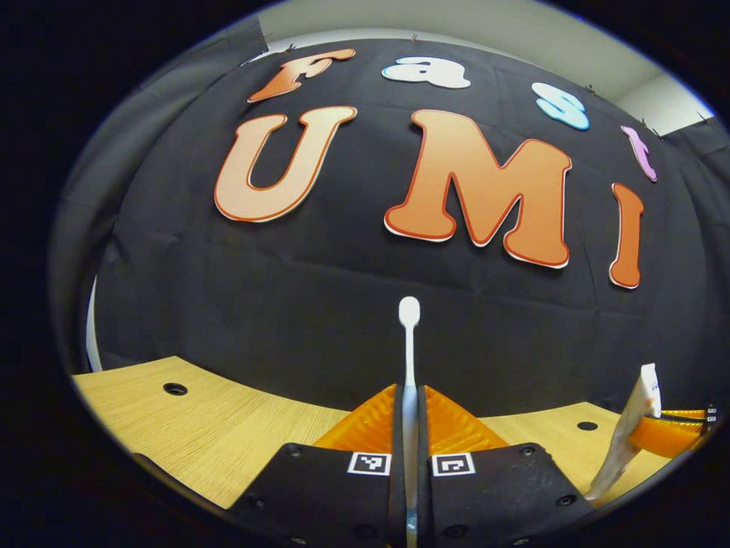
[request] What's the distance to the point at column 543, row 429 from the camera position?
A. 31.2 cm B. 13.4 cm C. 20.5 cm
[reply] A. 31.2 cm
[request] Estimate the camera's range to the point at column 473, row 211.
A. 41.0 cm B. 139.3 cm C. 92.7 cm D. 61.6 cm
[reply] A. 41.0 cm
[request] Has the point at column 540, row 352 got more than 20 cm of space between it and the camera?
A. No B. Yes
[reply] B. Yes
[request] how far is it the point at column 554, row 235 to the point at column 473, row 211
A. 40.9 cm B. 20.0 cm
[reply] B. 20.0 cm
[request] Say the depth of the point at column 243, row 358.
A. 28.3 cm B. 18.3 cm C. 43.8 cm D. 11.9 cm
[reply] C. 43.8 cm
